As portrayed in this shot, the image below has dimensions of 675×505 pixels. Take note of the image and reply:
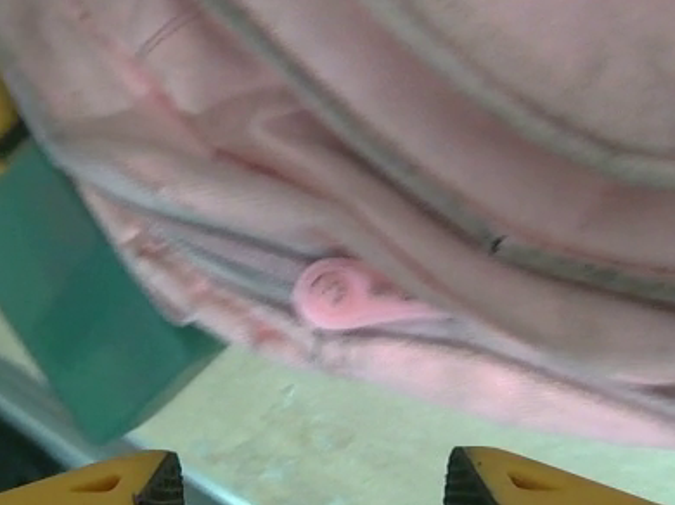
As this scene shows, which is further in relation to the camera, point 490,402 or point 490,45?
point 490,402

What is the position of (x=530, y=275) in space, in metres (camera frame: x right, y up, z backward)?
(0.035, -0.004, -0.124)

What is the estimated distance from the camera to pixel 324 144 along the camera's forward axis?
0.444 ft

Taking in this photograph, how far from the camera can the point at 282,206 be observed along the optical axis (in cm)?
13.2

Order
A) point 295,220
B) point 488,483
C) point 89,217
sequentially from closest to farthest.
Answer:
point 488,483 → point 295,220 → point 89,217

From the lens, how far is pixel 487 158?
0.119 m

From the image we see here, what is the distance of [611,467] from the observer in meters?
0.185

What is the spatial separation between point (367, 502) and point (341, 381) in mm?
42

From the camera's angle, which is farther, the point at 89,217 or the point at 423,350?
the point at 89,217

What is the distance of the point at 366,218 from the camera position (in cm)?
12.9

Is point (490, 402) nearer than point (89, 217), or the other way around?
point (490, 402)

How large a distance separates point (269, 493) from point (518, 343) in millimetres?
150

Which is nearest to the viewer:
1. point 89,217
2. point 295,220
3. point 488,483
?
point 488,483

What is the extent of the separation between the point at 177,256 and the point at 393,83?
0.213ft

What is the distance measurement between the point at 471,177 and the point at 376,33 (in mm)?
31

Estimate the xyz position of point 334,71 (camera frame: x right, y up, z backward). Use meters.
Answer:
(-0.001, 0.034, -0.127)

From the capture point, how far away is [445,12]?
0.341 feet

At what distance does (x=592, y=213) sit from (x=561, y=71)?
2.8 cm

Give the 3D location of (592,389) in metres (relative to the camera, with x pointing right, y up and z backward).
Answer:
(0.046, -0.025, -0.126)

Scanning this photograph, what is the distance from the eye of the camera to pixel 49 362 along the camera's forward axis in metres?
0.244

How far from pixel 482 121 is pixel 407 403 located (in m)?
0.115

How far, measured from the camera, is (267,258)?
0.457 feet

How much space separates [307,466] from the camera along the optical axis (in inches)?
9.21
